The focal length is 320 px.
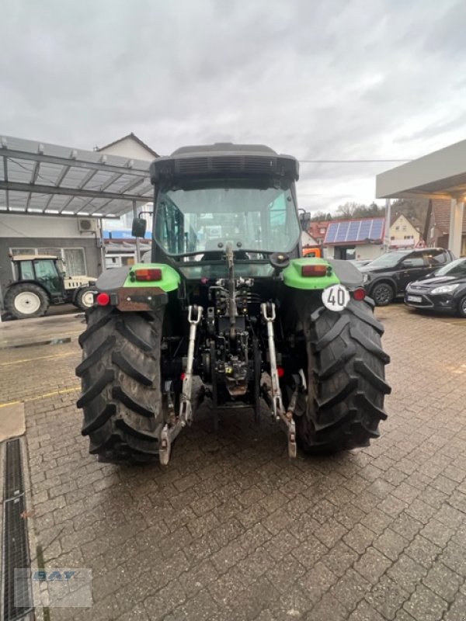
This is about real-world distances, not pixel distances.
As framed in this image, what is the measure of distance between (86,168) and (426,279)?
33.1ft

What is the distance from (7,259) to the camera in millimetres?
14750

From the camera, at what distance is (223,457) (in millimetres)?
2750

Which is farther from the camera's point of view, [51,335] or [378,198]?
[378,198]

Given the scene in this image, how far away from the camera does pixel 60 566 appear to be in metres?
1.82

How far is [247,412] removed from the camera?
3.56 meters

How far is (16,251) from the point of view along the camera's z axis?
15.1 meters

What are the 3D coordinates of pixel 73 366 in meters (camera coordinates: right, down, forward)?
(-2.70, 0.95, 5.47)

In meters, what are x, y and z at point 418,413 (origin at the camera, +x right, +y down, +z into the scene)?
(2.00, 1.11, 3.50)

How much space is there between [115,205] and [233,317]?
13.5 metres

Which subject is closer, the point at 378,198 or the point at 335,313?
the point at 335,313

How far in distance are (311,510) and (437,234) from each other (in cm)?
2968

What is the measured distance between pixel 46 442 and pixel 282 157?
3.42 metres

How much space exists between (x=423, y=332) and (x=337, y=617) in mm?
6847

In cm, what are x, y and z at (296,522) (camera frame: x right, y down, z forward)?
(40, 135, 205)

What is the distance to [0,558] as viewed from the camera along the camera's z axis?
1.89 metres

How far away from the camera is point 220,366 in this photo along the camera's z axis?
242cm

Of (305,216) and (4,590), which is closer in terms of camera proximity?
(4,590)

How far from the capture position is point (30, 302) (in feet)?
37.8

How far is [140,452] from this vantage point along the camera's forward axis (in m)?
2.20

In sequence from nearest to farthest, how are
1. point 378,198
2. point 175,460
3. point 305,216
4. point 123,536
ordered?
point 123,536
point 175,460
point 305,216
point 378,198

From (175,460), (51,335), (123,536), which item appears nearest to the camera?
(123,536)

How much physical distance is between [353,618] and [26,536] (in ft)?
6.34
